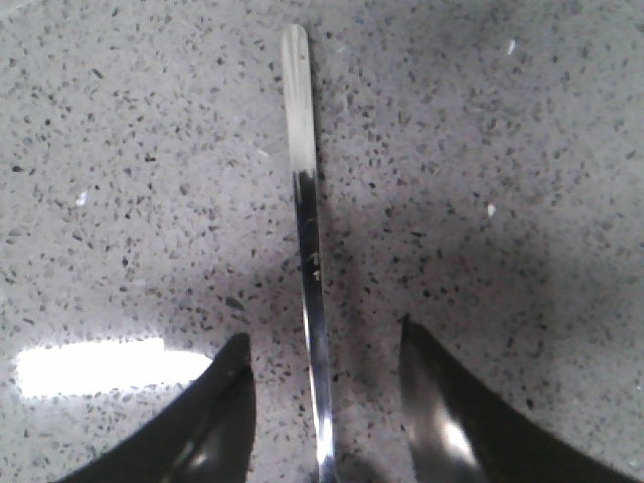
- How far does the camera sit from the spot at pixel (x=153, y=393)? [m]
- 0.158 m
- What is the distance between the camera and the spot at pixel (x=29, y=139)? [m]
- 0.155 m
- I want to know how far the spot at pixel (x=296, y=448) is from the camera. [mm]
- 159 mm
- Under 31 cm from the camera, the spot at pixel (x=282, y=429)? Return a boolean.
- True
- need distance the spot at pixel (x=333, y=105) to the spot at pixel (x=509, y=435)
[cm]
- 11.2 cm
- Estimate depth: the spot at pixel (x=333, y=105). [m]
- 0.157 m
